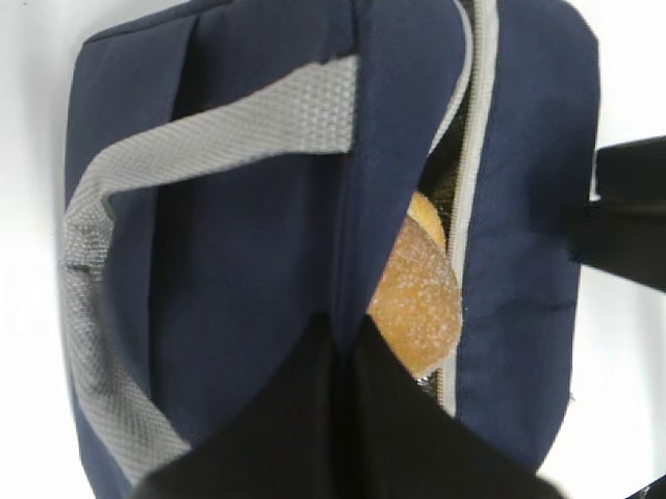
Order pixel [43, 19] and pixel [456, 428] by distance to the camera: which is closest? Between pixel [43, 19] and pixel [456, 428], the one more in the foreground is pixel [456, 428].
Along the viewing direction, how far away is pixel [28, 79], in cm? From the lens, pixel [28, 79] is about 25.5 cm away.
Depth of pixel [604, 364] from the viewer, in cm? Relative to the camera, pixel [604, 364] sits at a depth of 45.7 cm.
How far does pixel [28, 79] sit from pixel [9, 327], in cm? The direct distance between pixel [9, 327] and pixel [28, 79] works out to 12.6 cm.
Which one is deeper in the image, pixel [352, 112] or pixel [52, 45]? Seen from the camera, of pixel [52, 45] and pixel [352, 112] the further one is pixel [52, 45].
